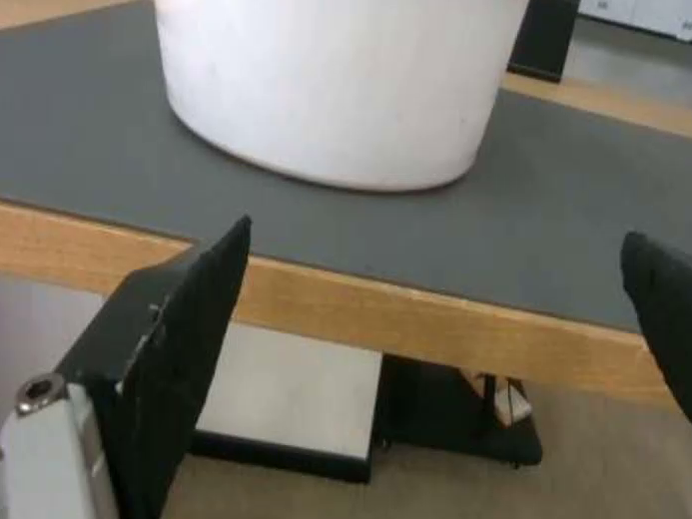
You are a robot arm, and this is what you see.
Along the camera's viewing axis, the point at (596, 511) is 1184 mm out.
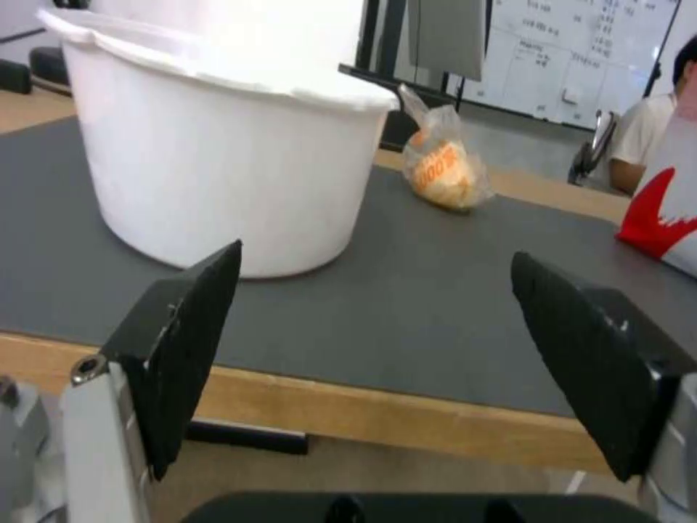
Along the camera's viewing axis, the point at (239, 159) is 189 mm out.
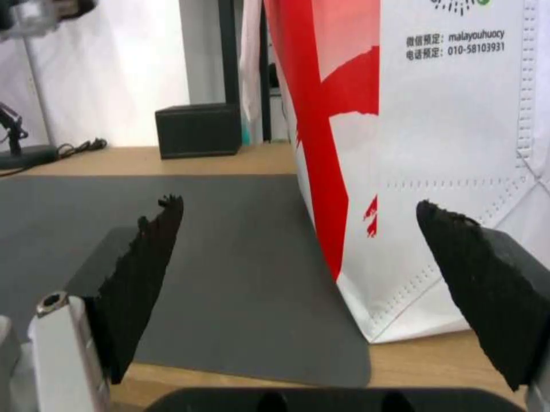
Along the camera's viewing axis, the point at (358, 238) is 206 mm out.
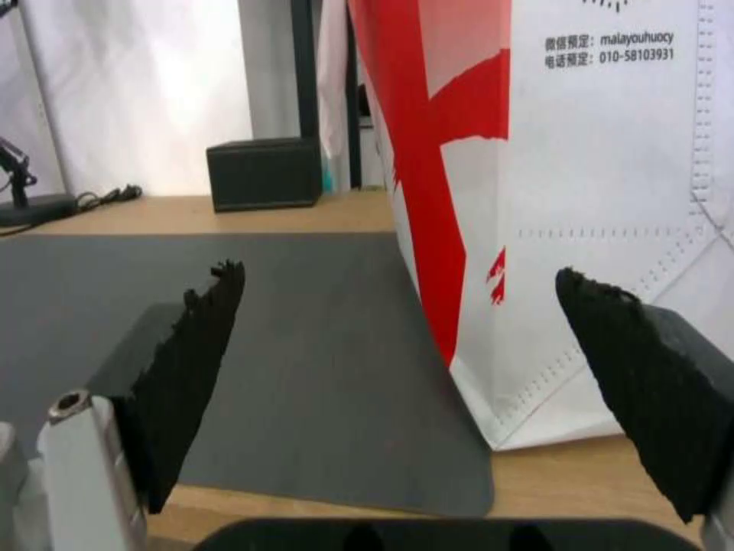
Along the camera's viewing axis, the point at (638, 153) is 176 mm out.
